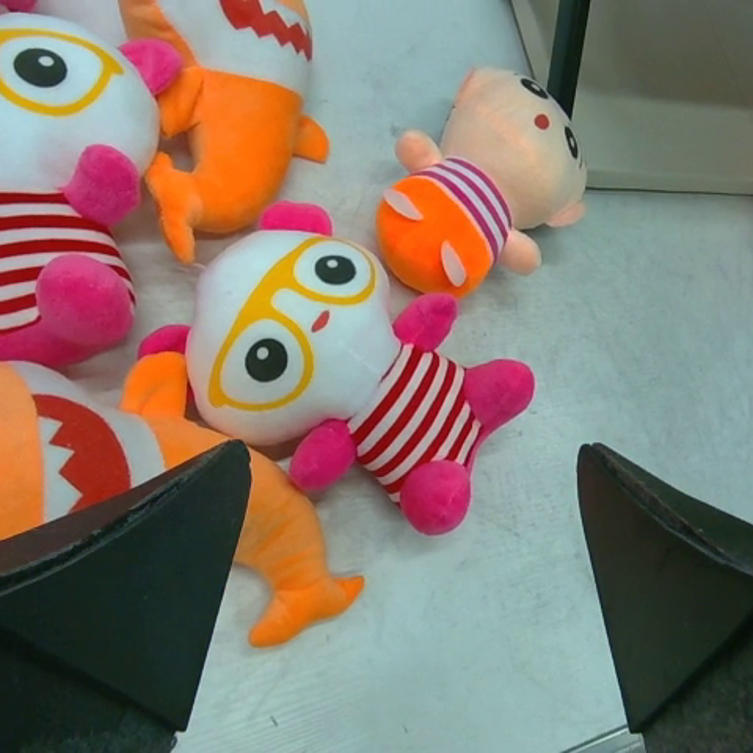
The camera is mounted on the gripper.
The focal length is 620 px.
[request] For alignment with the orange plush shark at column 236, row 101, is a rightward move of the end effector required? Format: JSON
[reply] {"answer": false}
